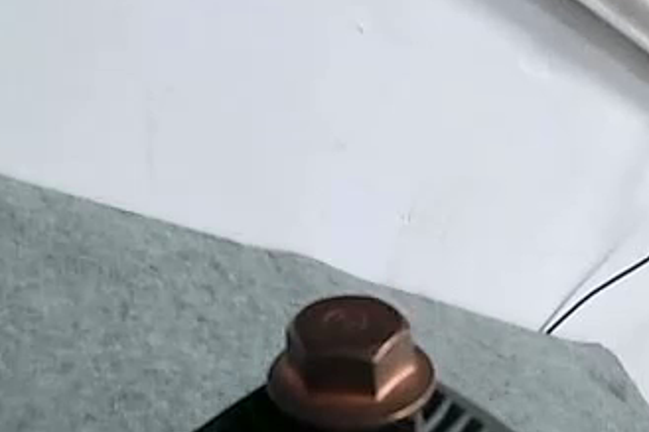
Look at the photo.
[request] Could you tell me the width of the copper bolt at [350, 371]?
[reply] Approximately 0.9in.
[request] From this vantage point, how far off is the copper bolt at [350, 371]?
[reply] Approximately 4.9in.
